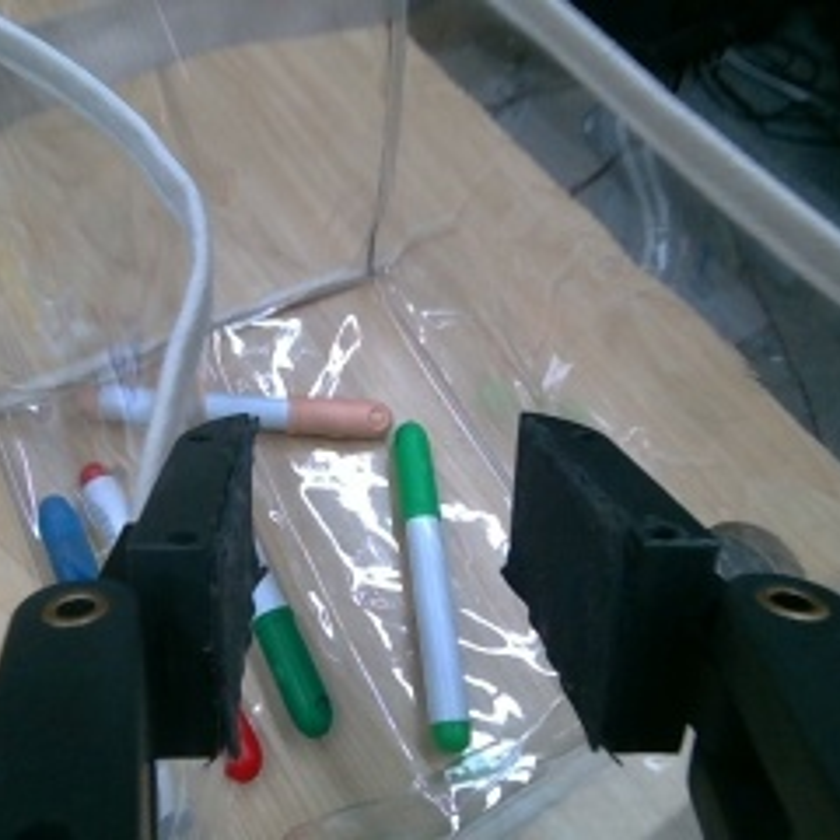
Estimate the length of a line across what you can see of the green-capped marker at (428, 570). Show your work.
True span ≈ 13.1 cm
Edge pixels: (408, 425), (453, 751)
Span in pixels = √((453 - 408)² + (751 - 425)²) = 329 px
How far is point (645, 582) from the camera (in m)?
0.072
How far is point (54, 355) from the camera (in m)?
0.345
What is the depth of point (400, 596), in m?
0.308
